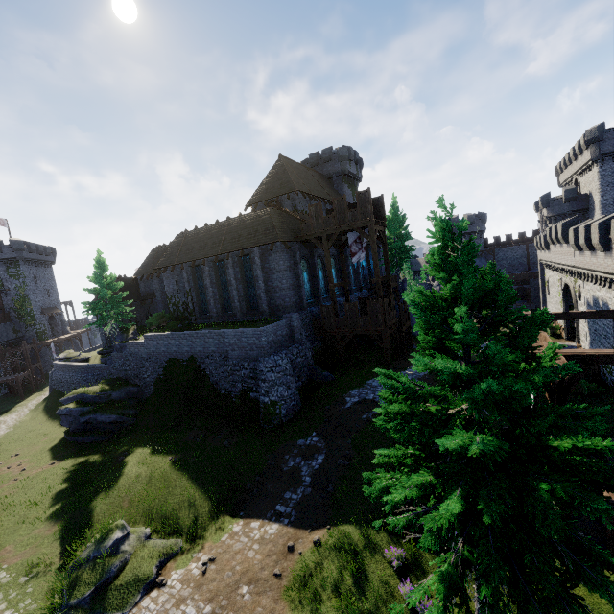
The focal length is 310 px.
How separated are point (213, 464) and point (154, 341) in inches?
530

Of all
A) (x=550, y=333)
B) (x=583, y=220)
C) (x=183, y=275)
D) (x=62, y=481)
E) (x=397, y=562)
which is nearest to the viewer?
(x=397, y=562)

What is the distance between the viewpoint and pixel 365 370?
21609mm

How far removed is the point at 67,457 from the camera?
23453mm

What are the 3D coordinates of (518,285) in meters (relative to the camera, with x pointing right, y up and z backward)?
(35.42, 3.61, -51.41)

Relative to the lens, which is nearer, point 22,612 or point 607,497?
point 607,497

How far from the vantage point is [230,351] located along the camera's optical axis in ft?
72.6

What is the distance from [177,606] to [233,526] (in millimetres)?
3341

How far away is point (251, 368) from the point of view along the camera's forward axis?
21.0 meters

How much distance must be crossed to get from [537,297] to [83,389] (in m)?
62.9

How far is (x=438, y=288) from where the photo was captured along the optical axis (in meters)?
57.1

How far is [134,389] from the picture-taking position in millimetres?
27703

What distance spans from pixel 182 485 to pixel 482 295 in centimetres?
1744

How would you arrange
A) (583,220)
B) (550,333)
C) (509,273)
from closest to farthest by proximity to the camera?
(550,333), (583,220), (509,273)

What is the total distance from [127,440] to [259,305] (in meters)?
14.4

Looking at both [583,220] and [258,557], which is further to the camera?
[583,220]

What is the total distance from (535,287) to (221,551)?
5714 centimetres

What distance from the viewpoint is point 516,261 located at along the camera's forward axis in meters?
56.7

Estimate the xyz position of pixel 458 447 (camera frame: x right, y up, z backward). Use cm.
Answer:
(261, -242, -529)

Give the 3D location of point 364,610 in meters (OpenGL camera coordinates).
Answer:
(1.74, -9.25, -9.35)

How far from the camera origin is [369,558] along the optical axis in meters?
10.6

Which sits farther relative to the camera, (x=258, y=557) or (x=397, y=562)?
(x=258, y=557)

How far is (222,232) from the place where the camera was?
27.9 metres
